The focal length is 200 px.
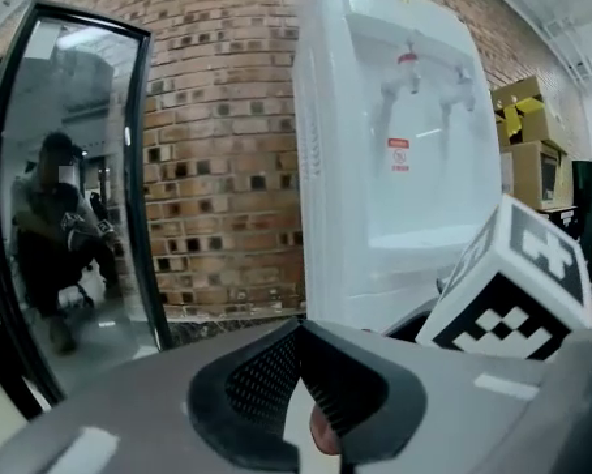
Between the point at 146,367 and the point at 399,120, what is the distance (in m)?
0.322

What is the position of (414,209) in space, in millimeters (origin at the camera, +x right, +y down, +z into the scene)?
(159, -35, 242)

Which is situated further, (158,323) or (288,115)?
(288,115)

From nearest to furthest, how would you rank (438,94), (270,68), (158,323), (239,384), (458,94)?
(239,384) < (458,94) < (438,94) < (158,323) < (270,68)

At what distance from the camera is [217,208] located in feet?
1.935

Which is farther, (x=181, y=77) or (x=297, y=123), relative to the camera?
(x=181, y=77)

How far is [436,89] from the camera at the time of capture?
218mm

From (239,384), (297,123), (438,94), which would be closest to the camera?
(239,384)

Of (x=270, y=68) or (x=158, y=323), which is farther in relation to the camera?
(x=270, y=68)

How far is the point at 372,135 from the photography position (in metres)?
0.216

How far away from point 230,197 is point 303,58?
0.430 m

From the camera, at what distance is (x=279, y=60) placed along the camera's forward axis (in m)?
0.516

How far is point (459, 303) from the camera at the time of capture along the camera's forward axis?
0.074 metres

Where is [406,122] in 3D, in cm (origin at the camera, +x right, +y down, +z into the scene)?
(14.9, -15.3, 22.1)

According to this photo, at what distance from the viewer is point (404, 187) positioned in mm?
235

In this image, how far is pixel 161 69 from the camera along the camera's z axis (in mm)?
464

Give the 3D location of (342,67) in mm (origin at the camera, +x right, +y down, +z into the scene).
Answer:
(51, -186, 171)

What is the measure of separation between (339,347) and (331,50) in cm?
27.1

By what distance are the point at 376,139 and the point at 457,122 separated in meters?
0.167

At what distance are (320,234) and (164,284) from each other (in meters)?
0.599

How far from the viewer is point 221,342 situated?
0.268 ft

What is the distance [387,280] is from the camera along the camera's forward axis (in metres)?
0.220

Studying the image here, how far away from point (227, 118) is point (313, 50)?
0.416 metres
